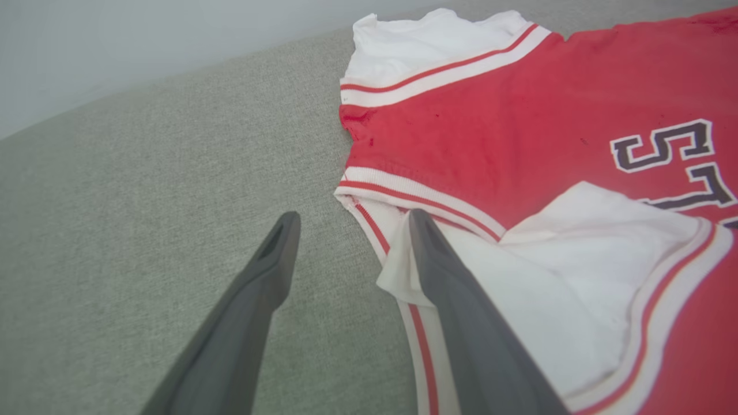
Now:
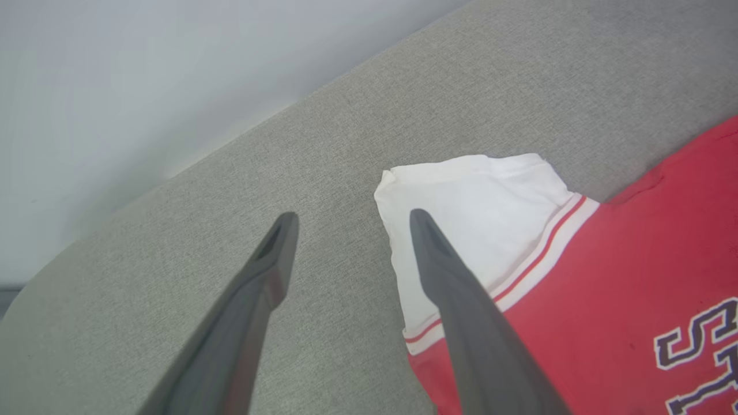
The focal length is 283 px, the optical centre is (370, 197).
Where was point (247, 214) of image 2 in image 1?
[256, 84]
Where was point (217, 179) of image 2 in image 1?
[235, 61]
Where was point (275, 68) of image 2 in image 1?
[318, 21]
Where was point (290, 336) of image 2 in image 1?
[266, 189]
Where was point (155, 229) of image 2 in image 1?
[156, 92]
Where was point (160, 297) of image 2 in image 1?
[133, 142]
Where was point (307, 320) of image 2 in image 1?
[291, 176]
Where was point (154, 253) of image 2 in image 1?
[145, 108]
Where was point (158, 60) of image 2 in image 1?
out of view
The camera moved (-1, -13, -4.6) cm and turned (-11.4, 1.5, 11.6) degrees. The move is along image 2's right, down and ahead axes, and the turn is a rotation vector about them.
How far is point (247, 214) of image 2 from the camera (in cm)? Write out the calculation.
In image 1: (256, 84)
Lens distortion: small
With the camera's turn undone = (256, 84) rotated by (11.4, -1.5, -11.6) degrees = (206, 41)
Disparity in y = 41 - 214 = -173 px
Pixels from centre = 41 - 197 = -156 px
Depth = (focal length · move down - pixels from centre · move ahead) / disparity = (283 · (-13) - (-156) · (-4.6)) / (-173) = (-3679 - 717.6) / (-173) = -4396.6 / (-173) = 25.4 cm
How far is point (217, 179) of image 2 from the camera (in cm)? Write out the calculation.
In image 1: (235, 61)
Lens distortion: small
With the camera's turn undone = (235, 61) rotated by (11.4, -1.5, -11.6) degrees = (175, 18)
Disparity in y = 18 - 179 = -161 px
Pixels from centre = 18 - 197 = -179 px
Depth = (focal length · move down - pixels from centre · move ahead) / disparity = (283 · (-13) - (-179) · (-4.6)) / (-161) = (-3679 - 823.4) / (-161) = -4502.4 / (-161) = 28.0 cm
